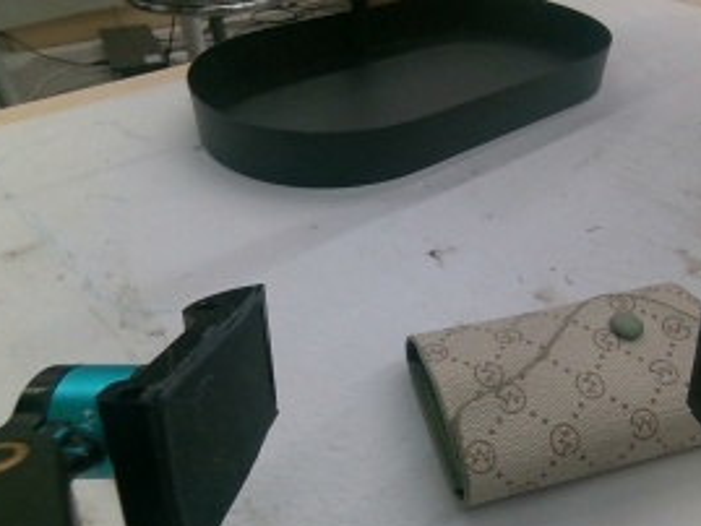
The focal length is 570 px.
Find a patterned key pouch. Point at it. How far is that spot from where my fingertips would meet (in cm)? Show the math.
Where the fingertips would meet: pixel (480, 350), depth ≈ 11.4 cm
Patterned key pouch: pixel (553, 384), depth ≈ 16.2 cm
Forward = object depth − fingertip depth = 16.2 − 11.4 = 4.8 cm
Right of the fingertips ≈ 2.5 cm
Down from the fingertips ≈ 1.3 cm
Straight-line distance = √(forward² + right² + down²) = √(4.8² + 2.5² + 1.3²) = 5.6 cm
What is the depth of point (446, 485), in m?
0.17
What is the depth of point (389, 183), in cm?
29.4
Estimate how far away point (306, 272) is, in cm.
23.8
